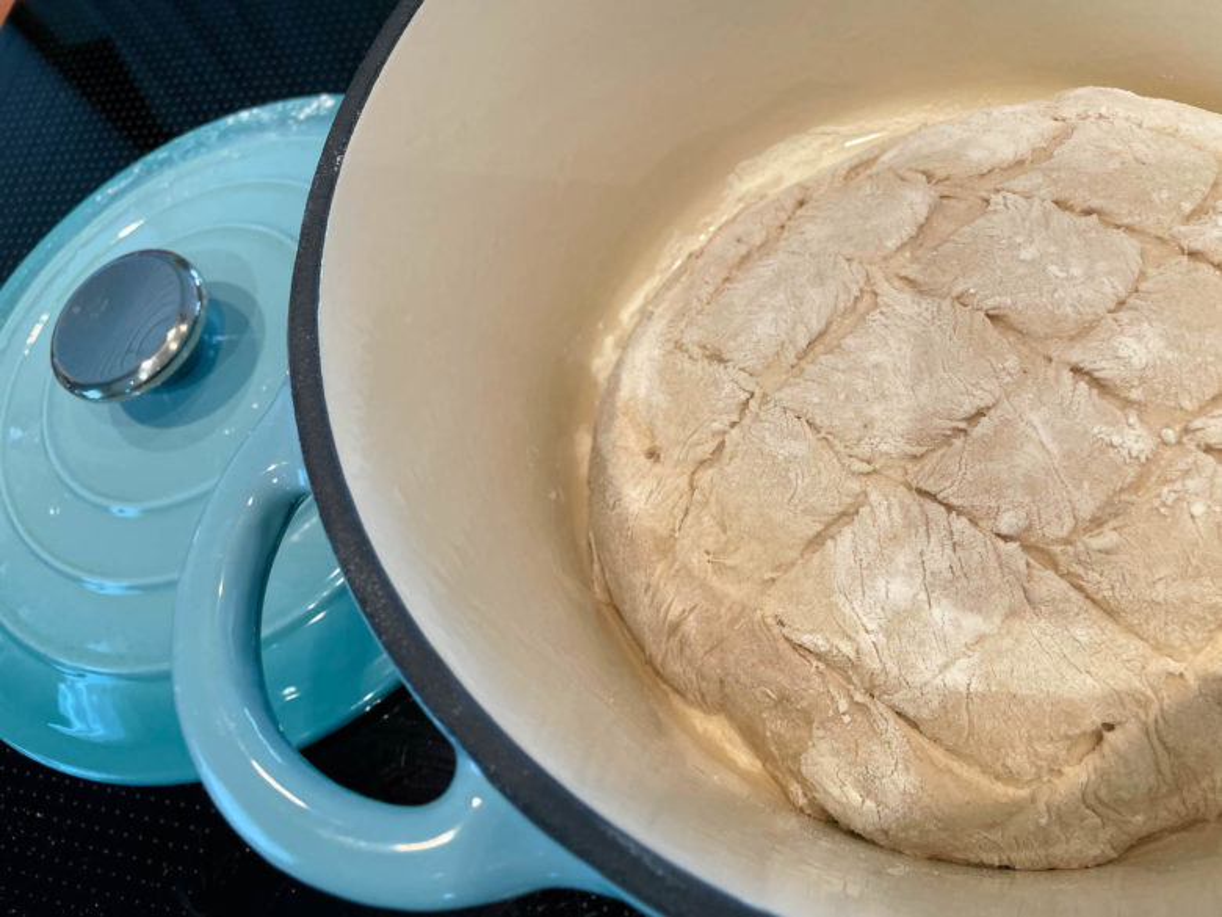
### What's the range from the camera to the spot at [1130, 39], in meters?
Roughly 0.356 meters.

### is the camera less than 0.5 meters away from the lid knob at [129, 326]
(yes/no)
yes

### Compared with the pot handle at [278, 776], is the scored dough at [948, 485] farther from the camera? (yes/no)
yes

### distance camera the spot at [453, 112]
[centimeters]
Its depth is about 30.0 centimeters.

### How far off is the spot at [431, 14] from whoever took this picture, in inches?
The depth is 11.4 inches.

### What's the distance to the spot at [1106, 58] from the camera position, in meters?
Roughly 0.363 meters.

